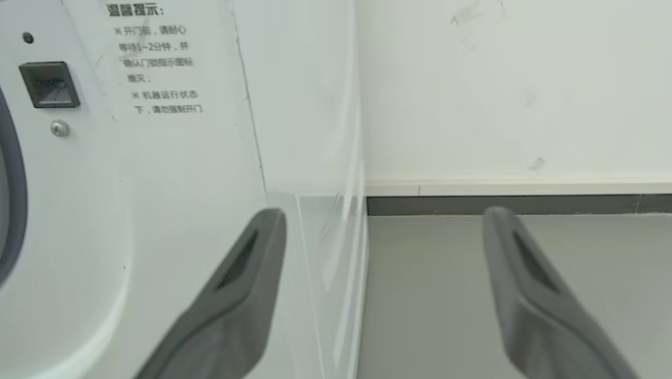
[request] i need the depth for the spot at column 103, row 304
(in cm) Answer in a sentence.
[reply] Looking through the camera, the spot at column 103, row 304 is about 32.1 cm away.
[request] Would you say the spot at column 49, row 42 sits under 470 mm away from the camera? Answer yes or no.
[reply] Yes.
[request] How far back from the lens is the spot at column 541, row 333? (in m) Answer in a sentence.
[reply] The range from the camera to the spot at column 541, row 333 is 0.081 m.
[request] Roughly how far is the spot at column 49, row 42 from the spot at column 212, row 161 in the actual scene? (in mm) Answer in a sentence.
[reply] From the spot at column 49, row 42 to the spot at column 212, row 161 it is 91 mm.
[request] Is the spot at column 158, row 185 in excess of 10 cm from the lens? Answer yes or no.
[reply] Yes.
